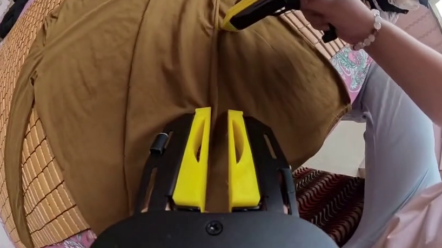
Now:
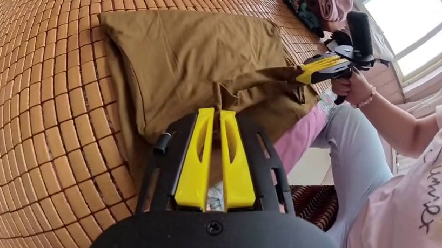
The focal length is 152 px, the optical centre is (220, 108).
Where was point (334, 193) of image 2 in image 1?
[363, 189]
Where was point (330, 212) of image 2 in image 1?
[351, 222]
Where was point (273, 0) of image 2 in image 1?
out of view
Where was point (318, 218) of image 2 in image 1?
[333, 228]
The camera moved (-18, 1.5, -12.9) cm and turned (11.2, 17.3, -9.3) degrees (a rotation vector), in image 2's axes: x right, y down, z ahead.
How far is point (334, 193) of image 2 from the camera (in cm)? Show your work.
Match in image 1: (363, 189)
Lens distortion: too large to triangulate
Depth by eye ≈ 44.9 cm
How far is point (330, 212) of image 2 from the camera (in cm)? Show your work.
Match in image 1: (351, 222)
Lens distortion: too large to triangulate
Depth by eye ≈ 37.1 cm
